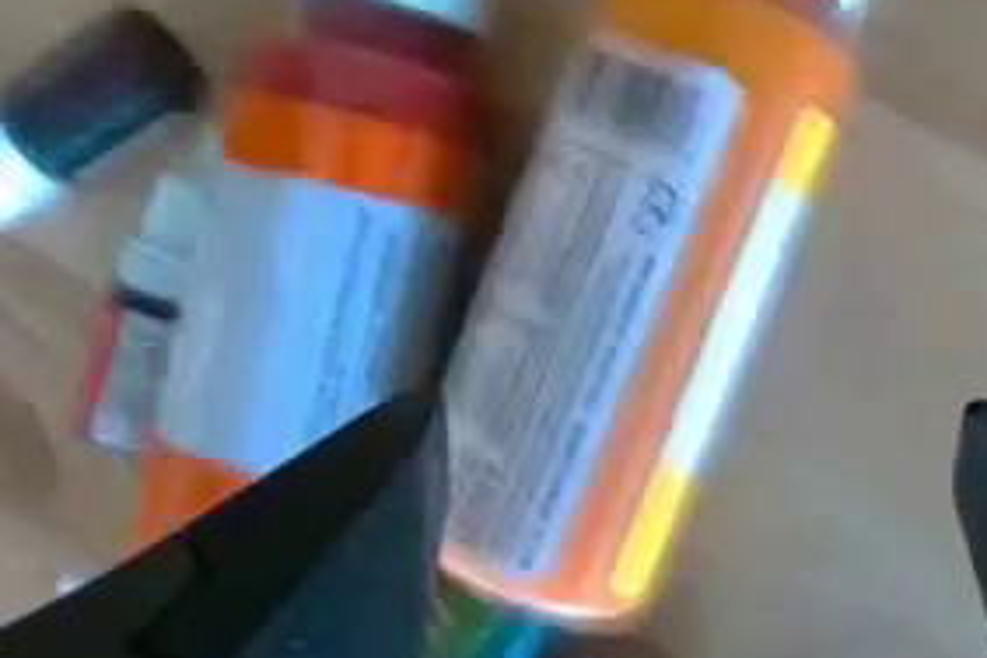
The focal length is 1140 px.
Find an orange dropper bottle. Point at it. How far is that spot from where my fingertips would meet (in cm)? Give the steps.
Where the fingertips would meet: at (728, 456), depth: about 11.0 cm
Orange dropper bottle: at (316, 295), depth: about 14.0 cm
Ahead = object depth - fingertip depth = 14.0 - 11.0 = 3.0 cm
Right of the fingertips: about -4.8 cm
Down from the fingertips: about -1.4 cm
Distance = sqrt(ahead^2 + right^2 + down^2) = sqrt(3.0^2 + (-4.8)^2 + (-1.4)^2) = 5.8 cm
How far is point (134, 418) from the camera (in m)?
0.159
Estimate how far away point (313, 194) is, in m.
0.140
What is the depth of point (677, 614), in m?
0.161
